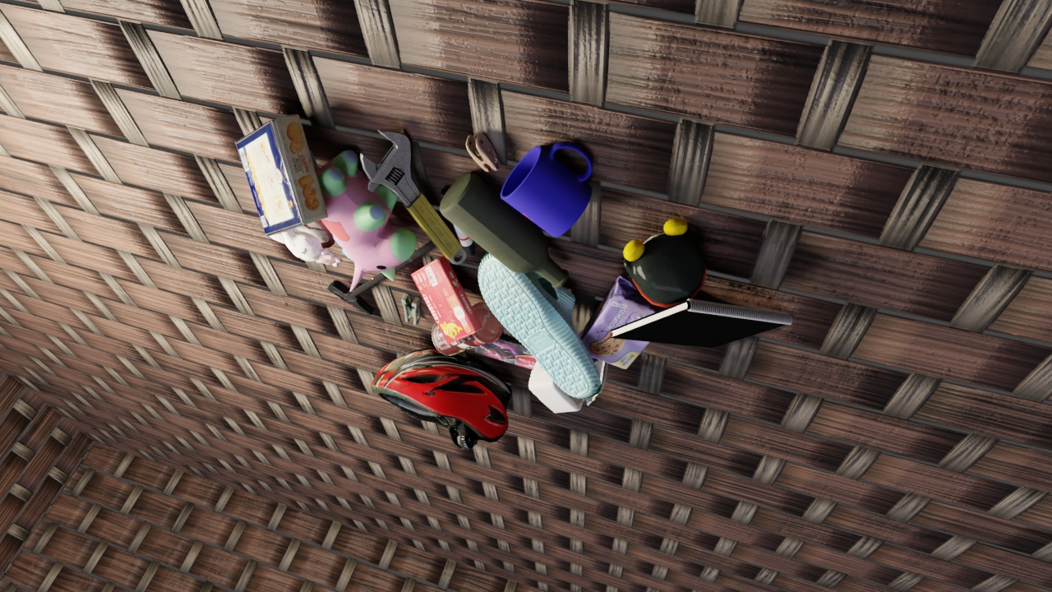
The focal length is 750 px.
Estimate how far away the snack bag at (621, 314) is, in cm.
113.7
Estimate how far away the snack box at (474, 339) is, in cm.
130.4
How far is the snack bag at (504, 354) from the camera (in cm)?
136.9
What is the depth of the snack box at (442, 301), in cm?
123.0
